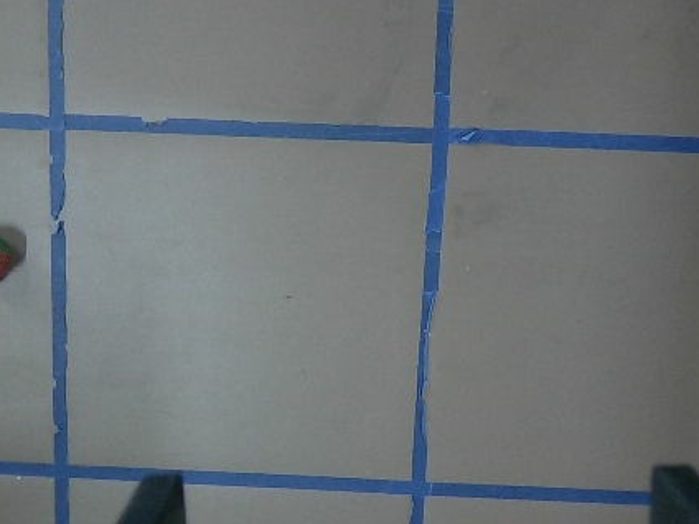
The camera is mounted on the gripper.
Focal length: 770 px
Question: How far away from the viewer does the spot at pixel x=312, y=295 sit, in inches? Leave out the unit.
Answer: 19.8

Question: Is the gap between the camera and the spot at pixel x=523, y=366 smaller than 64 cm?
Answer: yep

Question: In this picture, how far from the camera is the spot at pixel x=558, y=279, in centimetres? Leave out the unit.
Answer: 49.6

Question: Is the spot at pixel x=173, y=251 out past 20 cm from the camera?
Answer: yep

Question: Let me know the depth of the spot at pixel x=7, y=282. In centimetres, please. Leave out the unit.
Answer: 50.5

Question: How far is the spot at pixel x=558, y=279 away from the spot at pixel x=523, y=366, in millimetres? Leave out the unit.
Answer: 62

